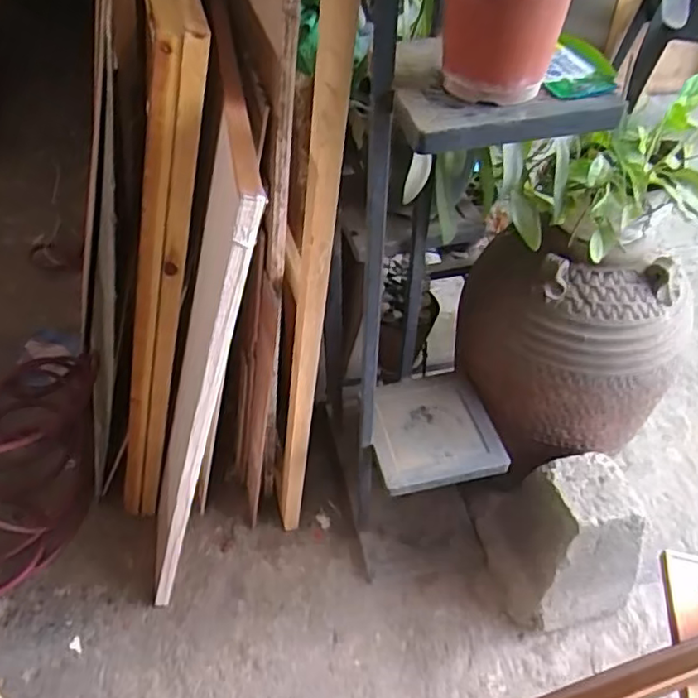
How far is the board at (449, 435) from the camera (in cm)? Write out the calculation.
Edges: (374, 454), (494, 428)
Real span ≈ 20.7 cm
Apparent span = √((494 − 374)² + (454 − 428)²) = 123 px
Focal length ≈ 630 px
Depth = focal length × real span / apparent span = 630 × 20.7 / 123 = 106.0 cm
